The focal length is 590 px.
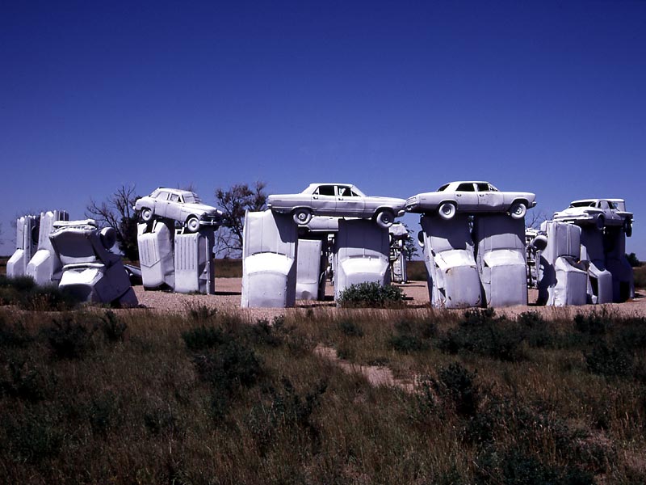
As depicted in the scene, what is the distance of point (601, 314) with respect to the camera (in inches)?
542

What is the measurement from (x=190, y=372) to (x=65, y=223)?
1021 centimetres

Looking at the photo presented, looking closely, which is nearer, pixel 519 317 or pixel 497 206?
pixel 519 317

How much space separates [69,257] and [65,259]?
0.15 metres

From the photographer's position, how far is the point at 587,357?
7.98 metres

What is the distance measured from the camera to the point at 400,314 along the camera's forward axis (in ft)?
43.4

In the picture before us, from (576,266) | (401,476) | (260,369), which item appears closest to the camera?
(401,476)

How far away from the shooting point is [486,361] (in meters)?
8.49

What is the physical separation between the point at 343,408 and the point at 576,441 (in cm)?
225

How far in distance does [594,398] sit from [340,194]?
11.4 m

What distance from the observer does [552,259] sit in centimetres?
1759

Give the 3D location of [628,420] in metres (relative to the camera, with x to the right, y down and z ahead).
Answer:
(2.99, 1.74, 5.80)

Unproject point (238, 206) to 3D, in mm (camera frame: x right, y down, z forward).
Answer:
(-6828, -2907, 47938)

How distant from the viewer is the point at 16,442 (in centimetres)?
529

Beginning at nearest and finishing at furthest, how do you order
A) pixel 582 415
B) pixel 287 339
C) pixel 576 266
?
1. pixel 582 415
2. pixel 287 339
3. pixel 576 266

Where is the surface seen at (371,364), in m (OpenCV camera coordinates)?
(0.71, 1.82, 8.80)

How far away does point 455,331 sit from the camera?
10.1 m

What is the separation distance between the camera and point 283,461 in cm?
503

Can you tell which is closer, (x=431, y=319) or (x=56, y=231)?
(x=431, y=319)

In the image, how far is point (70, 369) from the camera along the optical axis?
7949mm

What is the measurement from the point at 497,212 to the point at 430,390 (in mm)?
10589

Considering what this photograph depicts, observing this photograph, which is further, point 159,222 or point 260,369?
point 159,222

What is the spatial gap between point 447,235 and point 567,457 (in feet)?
39.4
